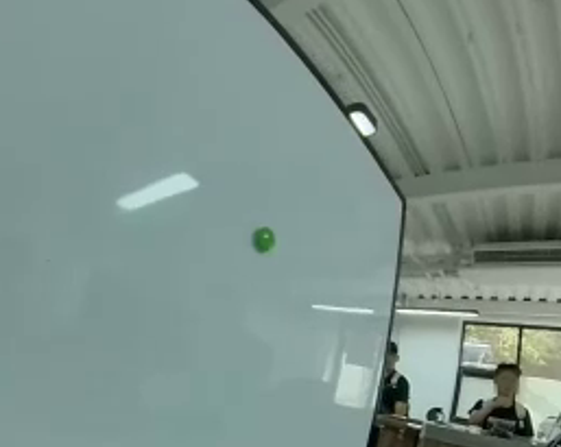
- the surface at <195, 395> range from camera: 29.9 cm
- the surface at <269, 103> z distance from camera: 47.1 cm
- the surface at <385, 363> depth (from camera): 71.1 cm
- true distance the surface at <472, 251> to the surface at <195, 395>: 367.6 cm
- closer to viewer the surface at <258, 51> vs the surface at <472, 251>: The surface at <258, 51>
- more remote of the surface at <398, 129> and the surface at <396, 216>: The surface at <398, 129>
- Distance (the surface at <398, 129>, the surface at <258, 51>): 207.6 cm
